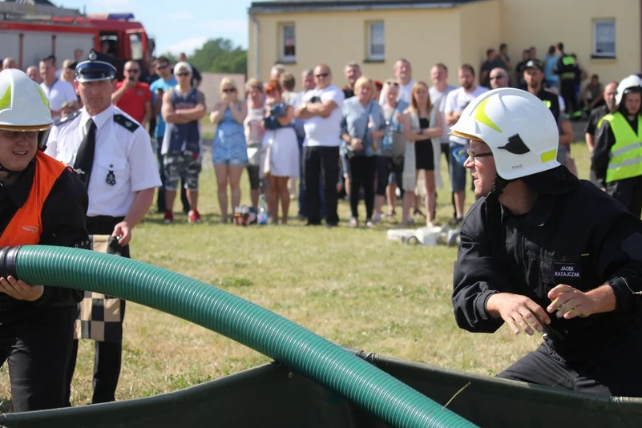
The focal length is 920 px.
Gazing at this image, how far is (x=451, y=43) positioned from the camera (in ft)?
102

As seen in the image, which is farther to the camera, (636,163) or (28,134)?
(636,163)

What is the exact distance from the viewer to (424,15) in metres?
31.5

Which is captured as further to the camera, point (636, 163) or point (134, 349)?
point (636, 163)

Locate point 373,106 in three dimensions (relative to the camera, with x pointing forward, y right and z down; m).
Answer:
(13.21, 0.76, -1.54)

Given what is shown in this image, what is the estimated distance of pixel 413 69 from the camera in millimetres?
31747

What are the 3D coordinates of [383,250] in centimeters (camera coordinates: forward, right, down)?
(1155, 78, 46)

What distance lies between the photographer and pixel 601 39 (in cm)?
3210

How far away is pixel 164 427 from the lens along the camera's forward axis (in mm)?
3429

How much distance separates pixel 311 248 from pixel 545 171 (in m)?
7.98

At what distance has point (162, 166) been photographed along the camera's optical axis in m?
14.1

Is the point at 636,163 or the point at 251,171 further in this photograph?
the point at 251,171

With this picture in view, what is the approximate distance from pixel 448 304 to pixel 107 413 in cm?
573

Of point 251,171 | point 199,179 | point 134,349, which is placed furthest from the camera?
point 199,179

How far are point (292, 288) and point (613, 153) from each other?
12.1 ft

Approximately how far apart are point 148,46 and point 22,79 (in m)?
19.7

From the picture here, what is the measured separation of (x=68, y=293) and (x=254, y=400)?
90 centimetres

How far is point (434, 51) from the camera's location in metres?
31.5

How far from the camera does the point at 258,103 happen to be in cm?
1385

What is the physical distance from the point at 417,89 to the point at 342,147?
63.7 inches

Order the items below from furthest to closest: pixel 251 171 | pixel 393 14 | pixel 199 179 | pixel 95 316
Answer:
pixel 393 14, pixel 199 179, pixel 251 171, pixel 95 316

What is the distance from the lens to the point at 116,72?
589 cm

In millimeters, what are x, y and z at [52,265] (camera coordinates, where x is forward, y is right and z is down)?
(3426, -990, 191)
